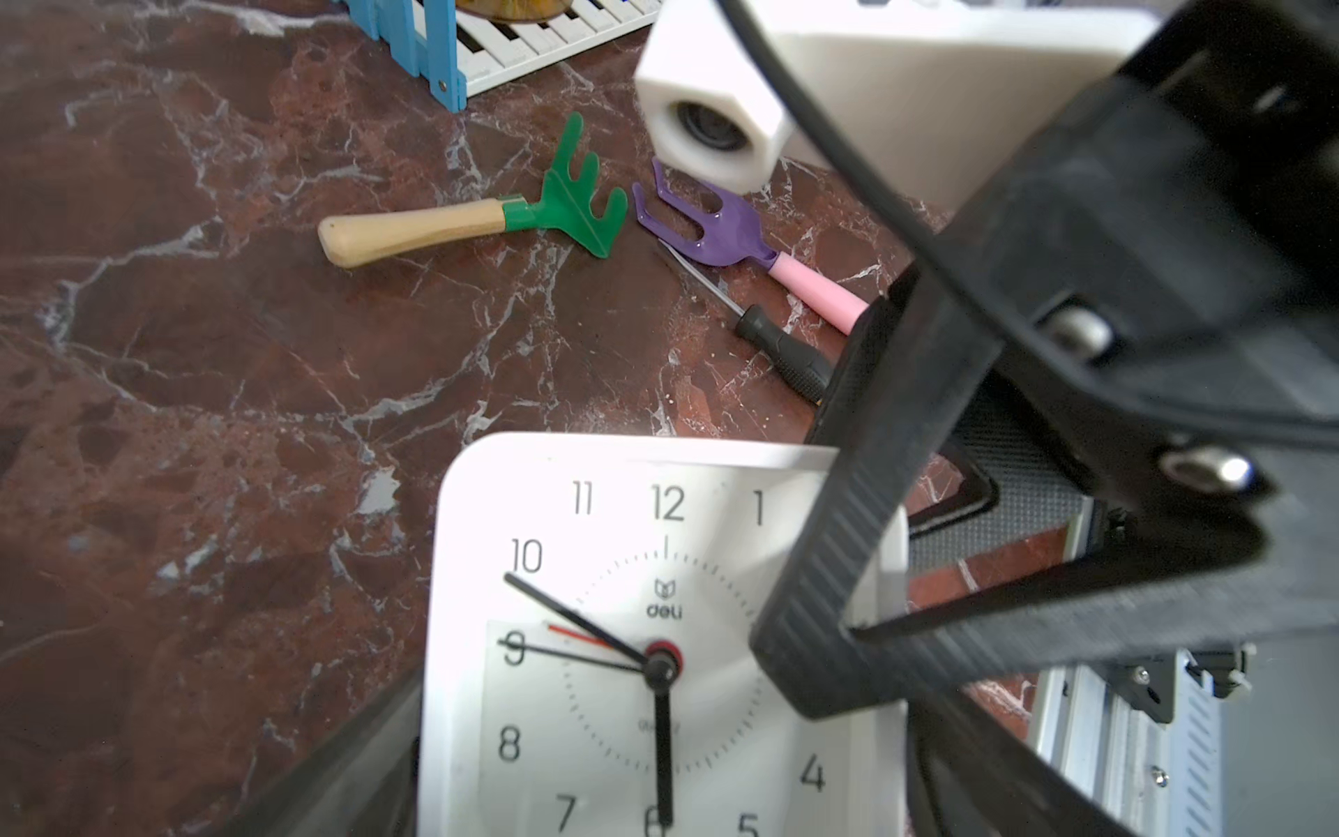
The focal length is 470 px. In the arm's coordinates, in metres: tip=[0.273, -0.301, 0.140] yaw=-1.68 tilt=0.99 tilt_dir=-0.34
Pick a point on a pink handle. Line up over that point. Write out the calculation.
Pink handle: at (834, 303)
Where the gripper would land: (668, 681)
Gap right in the image ≈ 0.162 m
Gap up in the image ≈ 0.222 m
Image right, in the arm's axes = (cos(yaw), sin(yaw)) = (cos(-1.68), sin(-1.68)) = (-0.109, -0.994)
Image up, in the arm's axes = (-sin(yaw), cos(yaw)) = (0.994, -0.109)
Move = gap right × image right + gap up × image up = 0.162 × (-0.109, -0.994) + 0.222 × (0.994, -0.109) = (0.203, -0.185) m
New position = tip + move = (0.273, -0.301) + (0.203, -0.185) = (0.476, -0.486) m
Length of the move = √(0.203² + (-0.185)²) = 0.275 m
Already lined up (within 0.02 m)? 0.275 ≥ 0.02, so no
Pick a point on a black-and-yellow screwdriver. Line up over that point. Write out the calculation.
Black-and-yellow screwdriver: at (802, 364)
Where the gripper would land: (668, 681)
Gap right in the image ≈ 0.127 m
Gap up in the image ≈ 0.166 m
Image right, in the arm's axes = (cos(yaw), sin(yaw)) = (cos(-1.68), sin(-1.68)) = (-0.109, -0.994)
Image up, in the arm's axes = (-sin(yaw), cos(yaw)) = (0.994, -0.109)
Move = gap right × image right + gap up × image up = 0.127 × (-0.109, -0.994) + 0.166 × (0.994, -0.109) = (0.151, -0.144) m
New position = tip + move = (0.273, -0.301) + (0.151, -0.144) = (0.424, -0.445) m
Length of the move = √(0.151² + (-0.144)²) = 0.209 m
Already lined up (within 0.02 m)? 0.209 ≥ 0.02, so no
